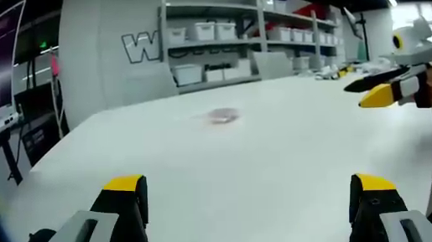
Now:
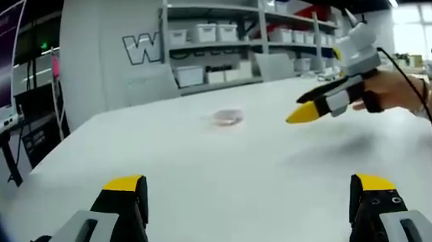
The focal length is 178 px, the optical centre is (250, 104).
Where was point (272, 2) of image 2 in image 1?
[270, 1]
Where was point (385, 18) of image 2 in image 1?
[384, 17]
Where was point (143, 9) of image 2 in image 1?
[142, 8]
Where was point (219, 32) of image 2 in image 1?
[217, 30]
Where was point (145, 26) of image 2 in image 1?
[144, 24]
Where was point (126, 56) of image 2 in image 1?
[125, 55]
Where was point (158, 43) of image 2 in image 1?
[157, 42]
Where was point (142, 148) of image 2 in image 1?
[141, 147]
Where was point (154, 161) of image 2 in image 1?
[154, 159]
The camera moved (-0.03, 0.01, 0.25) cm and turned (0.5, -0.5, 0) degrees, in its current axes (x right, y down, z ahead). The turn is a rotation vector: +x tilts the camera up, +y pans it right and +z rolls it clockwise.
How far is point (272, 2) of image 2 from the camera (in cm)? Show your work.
Match in image 1: (270, 1)
Lens distortion: too large to triangulate
Depth: about 254.2 cm
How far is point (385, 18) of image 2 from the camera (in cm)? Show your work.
Match in image 1: (384, 17)
Lens distortion: too large to triangulate
Depth: about 321.4 cm
